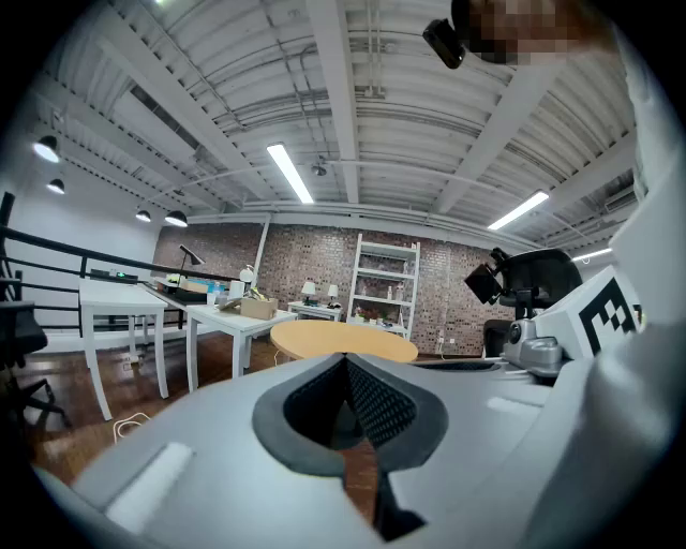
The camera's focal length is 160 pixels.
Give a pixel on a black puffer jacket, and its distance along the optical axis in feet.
There isn't a black puffer jacket in this view.
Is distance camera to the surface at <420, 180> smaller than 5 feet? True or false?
False
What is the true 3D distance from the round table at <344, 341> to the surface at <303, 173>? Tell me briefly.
Around 9 feet.
